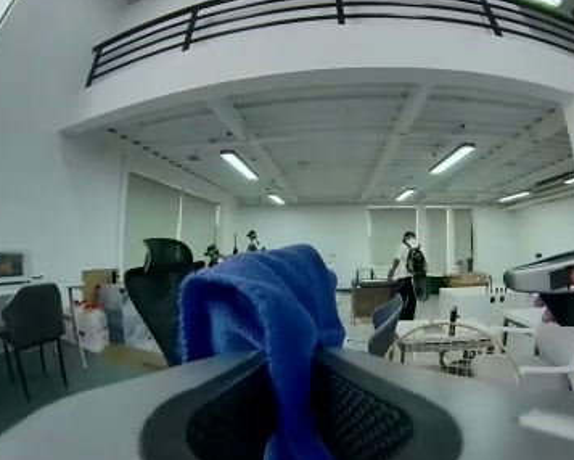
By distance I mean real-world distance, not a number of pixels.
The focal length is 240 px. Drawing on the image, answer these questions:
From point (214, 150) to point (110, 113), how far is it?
167.0 centimetres

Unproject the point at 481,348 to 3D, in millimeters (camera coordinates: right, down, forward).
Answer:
(1269, 768, 1240)

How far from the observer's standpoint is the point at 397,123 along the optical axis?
250.0 cm

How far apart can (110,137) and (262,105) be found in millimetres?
2220

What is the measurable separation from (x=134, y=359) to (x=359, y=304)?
342.4 centimetres

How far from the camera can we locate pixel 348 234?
509.6cm

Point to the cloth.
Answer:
(275,324)

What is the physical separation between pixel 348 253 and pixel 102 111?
185.87 inches

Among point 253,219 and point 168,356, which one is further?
point 253,219

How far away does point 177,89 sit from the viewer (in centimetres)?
175.7

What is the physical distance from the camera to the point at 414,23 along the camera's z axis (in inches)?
62.79

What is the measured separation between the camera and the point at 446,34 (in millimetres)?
1371

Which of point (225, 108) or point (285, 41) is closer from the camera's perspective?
point (285, 41)

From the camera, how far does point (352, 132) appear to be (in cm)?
287.0

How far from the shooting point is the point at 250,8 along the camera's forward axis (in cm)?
188.9

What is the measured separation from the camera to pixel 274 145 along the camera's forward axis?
3.469m

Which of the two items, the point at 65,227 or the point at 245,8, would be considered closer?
the point at 245,8

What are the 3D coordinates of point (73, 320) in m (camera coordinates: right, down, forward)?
(-1.757, 0.743, 1.544)
